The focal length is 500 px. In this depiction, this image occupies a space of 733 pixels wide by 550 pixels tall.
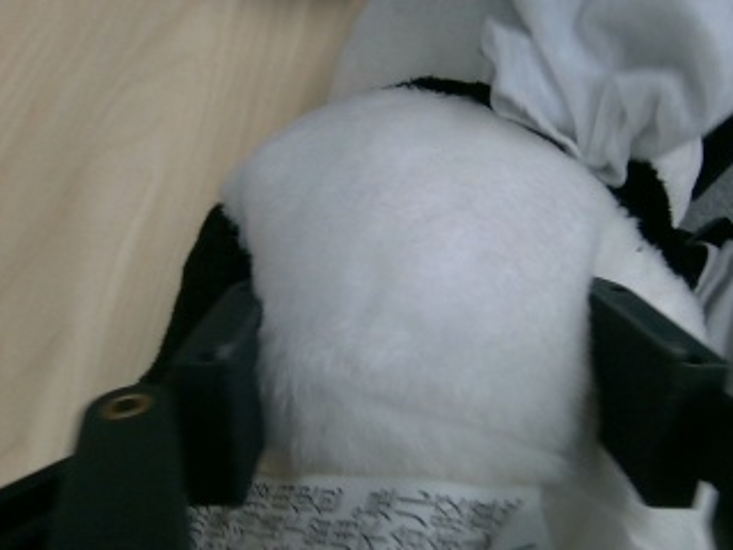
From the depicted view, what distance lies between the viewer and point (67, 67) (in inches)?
9.14

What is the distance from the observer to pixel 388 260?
84 mm

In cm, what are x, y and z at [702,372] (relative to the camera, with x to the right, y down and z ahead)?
(4.6, 1.3, 6.6)

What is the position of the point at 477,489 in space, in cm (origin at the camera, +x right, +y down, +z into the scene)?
(1.7, 3.3, 7.6)

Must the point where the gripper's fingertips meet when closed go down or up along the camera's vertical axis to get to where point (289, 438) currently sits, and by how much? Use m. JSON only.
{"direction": "down", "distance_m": 0.019}

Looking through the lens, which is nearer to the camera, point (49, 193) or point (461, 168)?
point (461, 168)

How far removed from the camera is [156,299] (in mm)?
201

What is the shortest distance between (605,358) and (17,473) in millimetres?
191

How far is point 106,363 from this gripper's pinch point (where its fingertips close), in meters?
0.137

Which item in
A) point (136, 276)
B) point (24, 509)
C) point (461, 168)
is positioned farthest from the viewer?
point (136, 276)

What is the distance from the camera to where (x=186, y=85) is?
239mm

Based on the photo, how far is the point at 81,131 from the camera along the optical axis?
0.222m

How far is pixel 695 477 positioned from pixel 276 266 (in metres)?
0.075

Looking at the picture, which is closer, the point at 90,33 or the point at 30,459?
the point at 30,459

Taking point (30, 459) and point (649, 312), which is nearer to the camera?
point (649, 312)

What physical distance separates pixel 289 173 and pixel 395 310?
39mm

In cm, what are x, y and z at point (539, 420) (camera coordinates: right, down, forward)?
(2.8, 2.4, 8.0)

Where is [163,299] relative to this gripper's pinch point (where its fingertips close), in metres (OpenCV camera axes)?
(-0.094, 0.002, 0.088)

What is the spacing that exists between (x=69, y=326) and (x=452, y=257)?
0.556ft

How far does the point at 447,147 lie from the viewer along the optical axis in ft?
0.374

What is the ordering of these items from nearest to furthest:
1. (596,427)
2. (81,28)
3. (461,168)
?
(596,427)
(461,168)
(81,28)

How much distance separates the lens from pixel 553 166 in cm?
11.1

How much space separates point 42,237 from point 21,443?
0.261 feet

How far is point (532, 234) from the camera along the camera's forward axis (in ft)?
0.283

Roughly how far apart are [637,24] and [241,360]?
0.095 m

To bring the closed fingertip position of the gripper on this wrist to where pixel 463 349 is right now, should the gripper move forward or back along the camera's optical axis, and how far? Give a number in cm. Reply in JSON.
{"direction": "back", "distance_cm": 3.4}

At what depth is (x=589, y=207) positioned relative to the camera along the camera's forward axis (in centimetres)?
11.1
